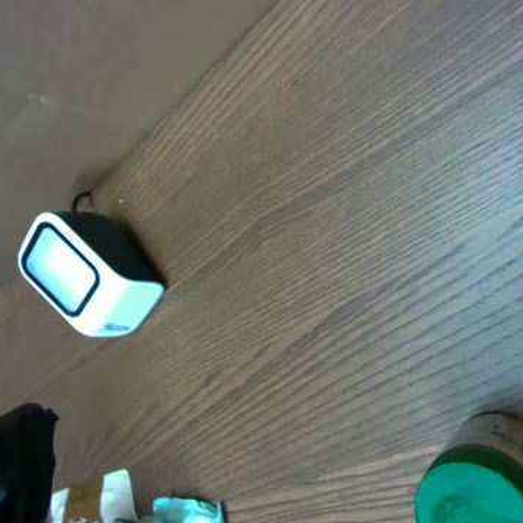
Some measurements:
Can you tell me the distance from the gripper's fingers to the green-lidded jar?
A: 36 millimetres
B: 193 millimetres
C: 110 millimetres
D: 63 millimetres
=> B
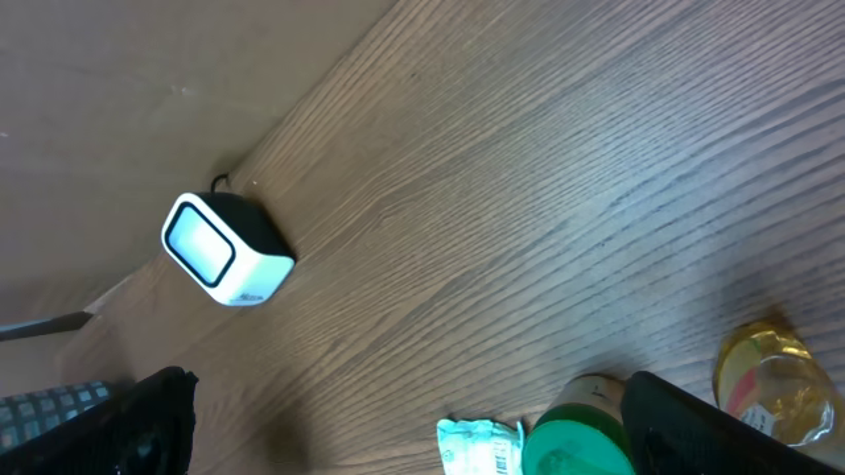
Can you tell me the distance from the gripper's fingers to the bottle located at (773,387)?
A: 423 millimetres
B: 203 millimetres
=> B
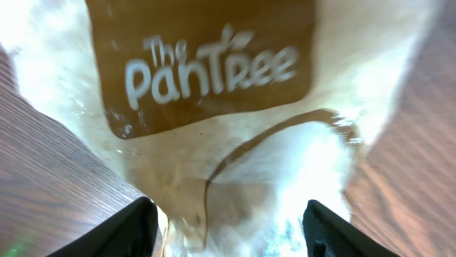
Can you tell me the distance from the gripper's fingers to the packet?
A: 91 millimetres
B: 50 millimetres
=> B
